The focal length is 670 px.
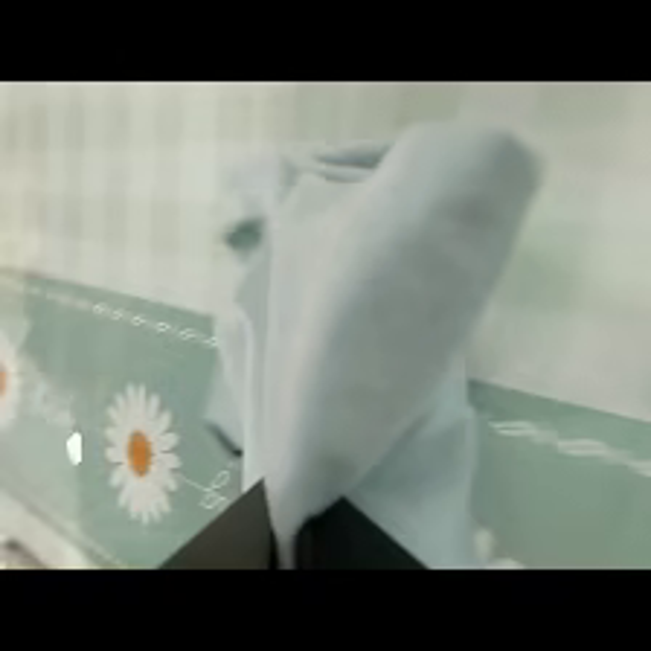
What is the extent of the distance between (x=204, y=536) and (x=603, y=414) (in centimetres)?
22.6

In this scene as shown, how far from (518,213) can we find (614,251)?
47mm

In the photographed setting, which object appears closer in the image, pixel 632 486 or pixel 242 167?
pixel 632 486

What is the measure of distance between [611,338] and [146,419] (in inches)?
15.04

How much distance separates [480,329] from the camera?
0.340 meters

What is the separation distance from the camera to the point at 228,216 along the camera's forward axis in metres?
0.467

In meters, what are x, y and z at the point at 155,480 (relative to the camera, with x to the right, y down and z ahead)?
(-0.108, 0.101, 0.565)

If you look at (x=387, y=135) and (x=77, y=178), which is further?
(x=77, y=178)

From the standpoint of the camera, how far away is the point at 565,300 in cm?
30.6

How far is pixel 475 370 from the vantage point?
13.60 inches

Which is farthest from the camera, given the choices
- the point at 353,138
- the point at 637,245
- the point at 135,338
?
the point at 135,338

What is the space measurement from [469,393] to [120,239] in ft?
1.144

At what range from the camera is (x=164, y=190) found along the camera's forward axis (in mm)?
518

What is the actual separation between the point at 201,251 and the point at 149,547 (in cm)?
26.4

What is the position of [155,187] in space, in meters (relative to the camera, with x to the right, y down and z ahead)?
(-0.101, -0.138, 0.527)

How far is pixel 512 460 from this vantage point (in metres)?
0.338

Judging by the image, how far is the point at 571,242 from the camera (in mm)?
299

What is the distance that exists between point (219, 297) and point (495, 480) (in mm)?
235

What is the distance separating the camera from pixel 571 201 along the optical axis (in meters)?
0.295

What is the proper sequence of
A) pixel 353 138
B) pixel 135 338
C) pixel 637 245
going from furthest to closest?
pixel 135 338, pixel 353 138, pixel 637 245

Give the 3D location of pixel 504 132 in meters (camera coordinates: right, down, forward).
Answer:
(0.104, -0.108, 0.314)

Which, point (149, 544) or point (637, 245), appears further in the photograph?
point (149, 544)

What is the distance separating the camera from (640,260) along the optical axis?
27.9 centimetres
